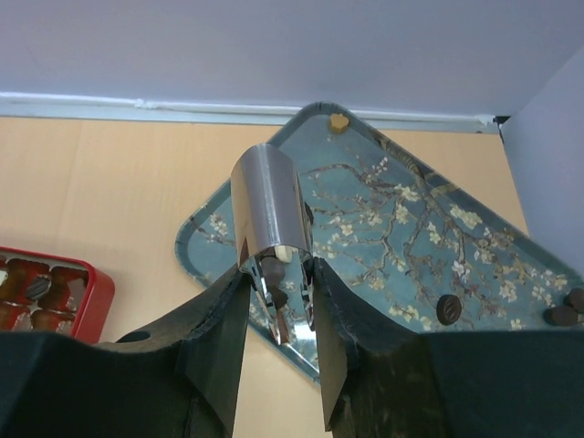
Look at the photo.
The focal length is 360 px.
<question>I'd like the distance from the camera to the tray at pixel (401, 220).</question>
<answer>about 45.9 cm</answer>
<question>Which is closest to the camera between the surface at (247, 193) and the surface at (554, 45)?</question>
<answer>the surface at (247, 193)</answer>
<question>Checking: how far is the surface at (334, 282) from my camera right now?</question>
<answer>about 11.5 cm</answer>
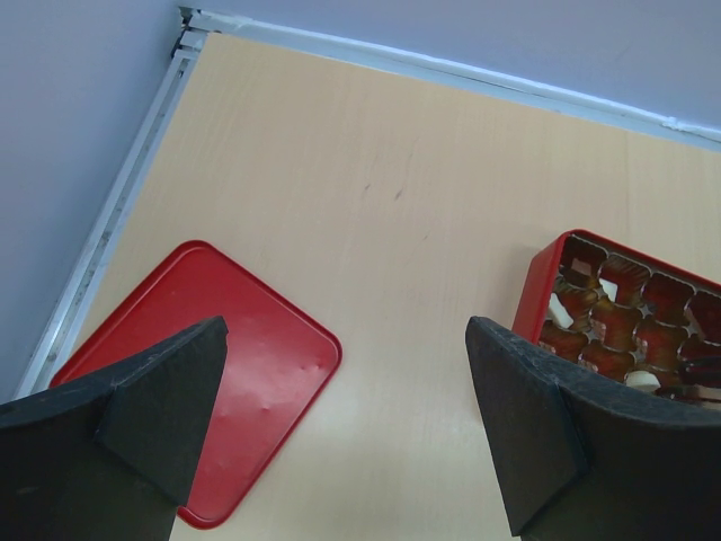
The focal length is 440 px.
<question>I'd like the distance from the camera to the red lid at pixel (261, 361).</question>
<answer>about 38.5 cm</answer>
<question>Which is closest to the camera between the surface at (160, 232) and the surface at (490, 97)?</question>
<answer>the surface at (160, 232)</answer>
<question>Checking: how far is the surface at (297, 29) from my camera right now?</question>
<answer>about 52.5 cm</answer>
